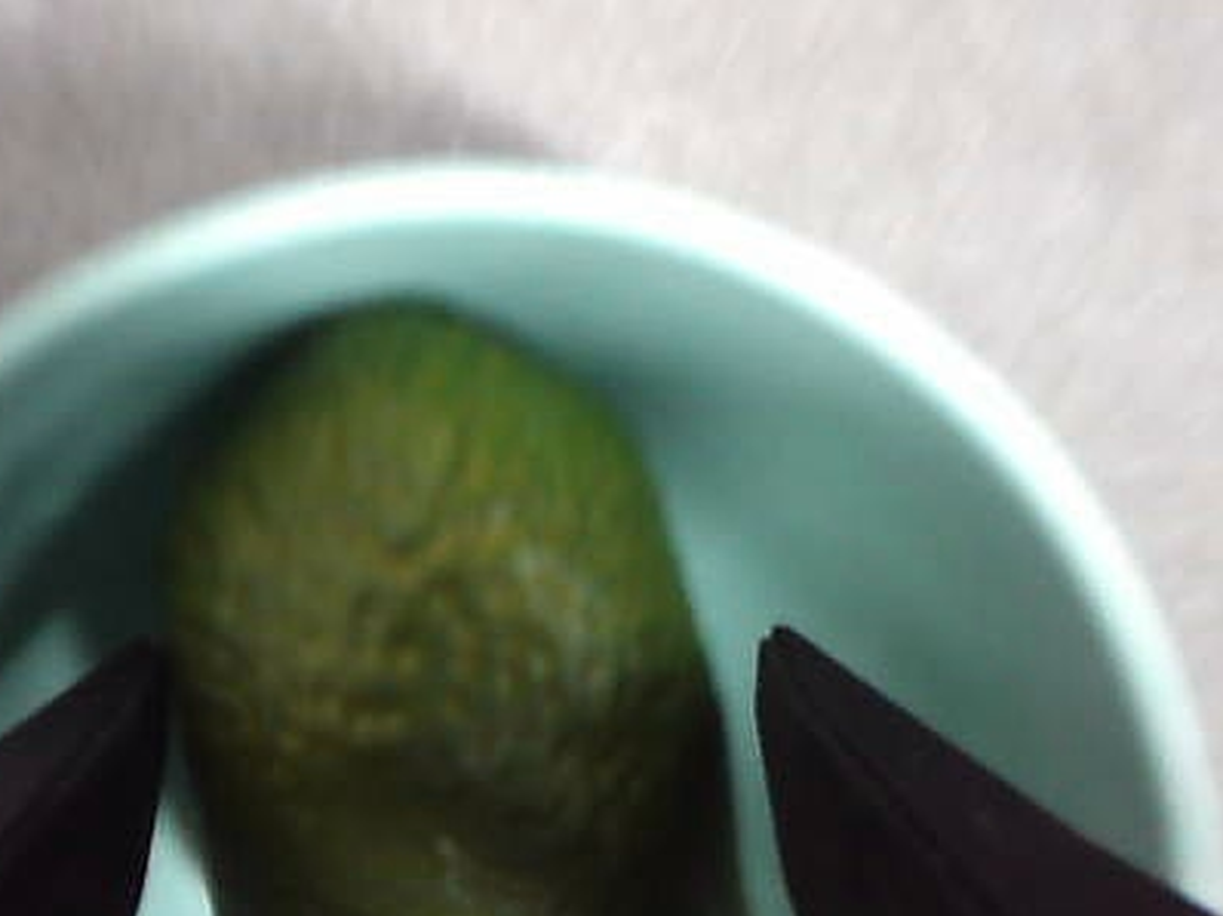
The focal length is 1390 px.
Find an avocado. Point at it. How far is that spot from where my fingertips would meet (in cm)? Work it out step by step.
Where the fingertips would meet: pixel (479, 675), depth ≈ 12.3 cm
Avocado: pixel (450, 714), depth ≈ 10.6 cm
Forward = object depth - fingertip depth = 10.6 - 12.3 = -1.7 cm
Right of the fingertips ≈ -0.2 cm
Down from the fingertips ≈ -0.1 cm
Distance = √(forward² + right² + down²) = √((-1.7)² + (-0.2)² + (-0.1)²) = 1.7 cm
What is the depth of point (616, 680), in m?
0.110
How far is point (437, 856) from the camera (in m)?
0.106
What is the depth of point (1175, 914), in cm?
7.8
